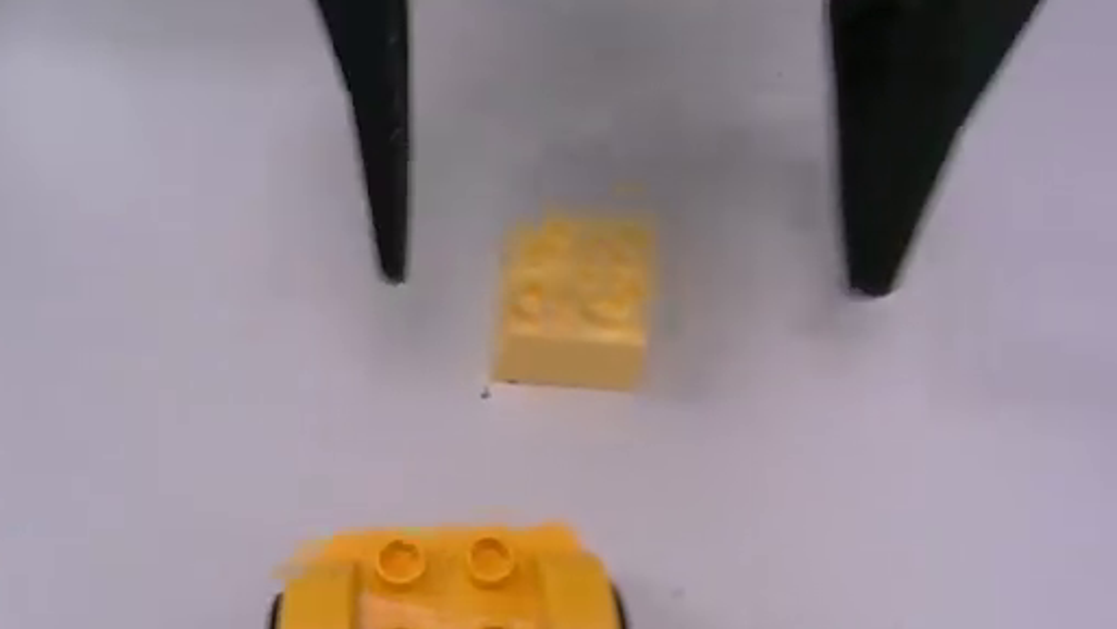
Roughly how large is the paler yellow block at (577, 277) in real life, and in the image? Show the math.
Actual size ≈ 4.0 cm
Edge pixels: (568, 385), (583, 218)
Apparent size = √((583 - 568)² + (385 - 218)²) = 168 px
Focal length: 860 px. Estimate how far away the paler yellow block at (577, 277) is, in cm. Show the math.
Depth = focal length · actual size / apparent size = 860 · 4.0 / 168 = 20.5 cm
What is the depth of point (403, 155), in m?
0.16
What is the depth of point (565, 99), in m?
0.25
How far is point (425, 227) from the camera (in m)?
0.23
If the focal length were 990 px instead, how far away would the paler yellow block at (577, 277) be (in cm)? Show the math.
Depth = focal length · actual size / apparent size = 990 · 4.0 / 168 = 23.6 cm
